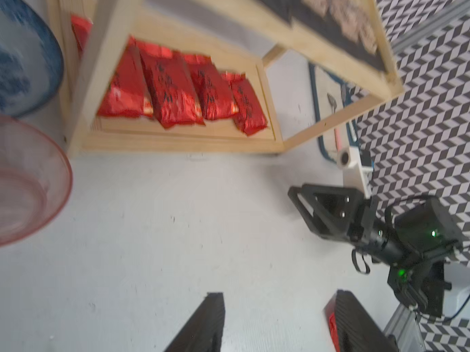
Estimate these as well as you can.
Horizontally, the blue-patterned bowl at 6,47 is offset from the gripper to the left.
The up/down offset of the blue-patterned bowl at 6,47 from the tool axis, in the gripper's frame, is 3.4 inches up.
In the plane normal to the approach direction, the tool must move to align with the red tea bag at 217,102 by 2.7 inches to the left and 1.0 inches up.
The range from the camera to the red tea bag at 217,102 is 12.1 inches.
